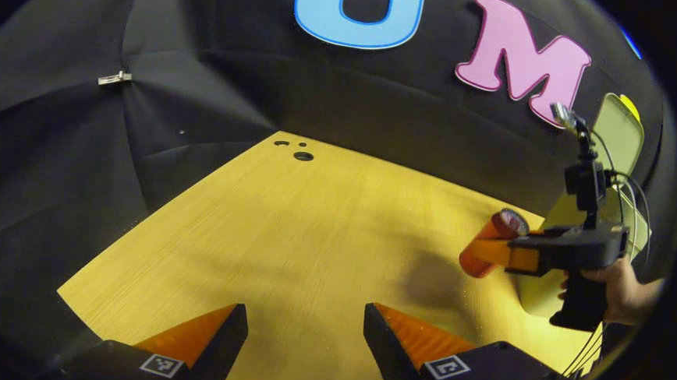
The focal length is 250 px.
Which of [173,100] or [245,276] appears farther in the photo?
[173,100]

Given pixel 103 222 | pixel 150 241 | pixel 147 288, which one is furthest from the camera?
pixel 103 222

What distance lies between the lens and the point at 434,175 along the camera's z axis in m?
0.707

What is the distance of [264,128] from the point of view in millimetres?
736

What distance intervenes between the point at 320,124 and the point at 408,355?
68.7 cm

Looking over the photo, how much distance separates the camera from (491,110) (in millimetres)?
516

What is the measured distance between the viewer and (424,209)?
1.856ft

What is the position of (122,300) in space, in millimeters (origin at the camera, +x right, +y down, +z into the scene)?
(-258, 154, 189)

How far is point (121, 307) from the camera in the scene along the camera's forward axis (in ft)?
0.594

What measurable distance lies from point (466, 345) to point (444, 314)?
27.5 centimetres

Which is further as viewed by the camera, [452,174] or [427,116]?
[452,174]

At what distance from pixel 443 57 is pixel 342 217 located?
1.586 ft

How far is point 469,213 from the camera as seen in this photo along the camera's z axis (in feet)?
1.972

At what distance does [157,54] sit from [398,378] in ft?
2.670

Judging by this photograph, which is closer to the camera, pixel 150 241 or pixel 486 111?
pixel 150 241

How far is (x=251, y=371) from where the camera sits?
0.599 ft

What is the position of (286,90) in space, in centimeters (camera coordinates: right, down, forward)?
(-13.7, -32.0, 64.2)

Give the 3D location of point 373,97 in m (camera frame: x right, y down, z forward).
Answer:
(0.096, -0.269, 0.602)

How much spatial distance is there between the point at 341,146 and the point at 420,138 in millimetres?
237

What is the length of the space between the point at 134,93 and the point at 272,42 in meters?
0.404

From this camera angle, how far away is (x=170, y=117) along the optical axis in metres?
0.570

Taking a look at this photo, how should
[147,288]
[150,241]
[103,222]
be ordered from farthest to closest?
1. [103,222]
2. [150,241]
3. [147,288]

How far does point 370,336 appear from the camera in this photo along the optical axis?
0.133m
